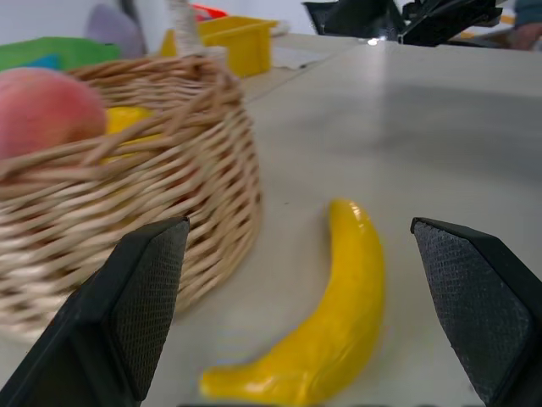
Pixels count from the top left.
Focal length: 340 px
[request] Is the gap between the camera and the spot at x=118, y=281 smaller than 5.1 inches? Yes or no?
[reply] yes
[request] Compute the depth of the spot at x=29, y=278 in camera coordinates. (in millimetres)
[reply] Estimated at 152 millimetres.
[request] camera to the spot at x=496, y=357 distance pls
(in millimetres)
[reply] Estimated at 65 millimetres.
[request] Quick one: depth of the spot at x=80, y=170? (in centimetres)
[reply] I'd say 13.4 centimetres.
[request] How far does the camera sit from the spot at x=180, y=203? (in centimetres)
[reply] About 16.6 centimetres from the camera.
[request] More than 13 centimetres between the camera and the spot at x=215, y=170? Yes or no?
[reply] yes
